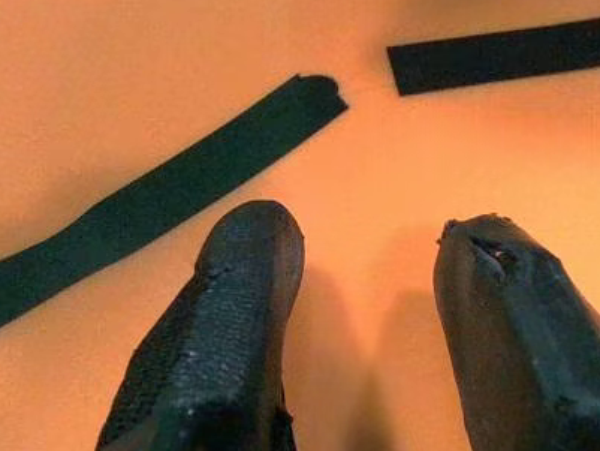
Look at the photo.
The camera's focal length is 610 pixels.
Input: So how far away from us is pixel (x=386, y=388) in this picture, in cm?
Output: 10
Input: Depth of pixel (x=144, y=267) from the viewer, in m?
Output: 0.12
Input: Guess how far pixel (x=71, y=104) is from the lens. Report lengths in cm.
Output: 15
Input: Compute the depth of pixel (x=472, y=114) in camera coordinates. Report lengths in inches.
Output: 5
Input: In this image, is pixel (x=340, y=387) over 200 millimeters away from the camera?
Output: Nope.
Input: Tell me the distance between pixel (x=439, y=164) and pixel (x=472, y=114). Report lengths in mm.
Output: 17
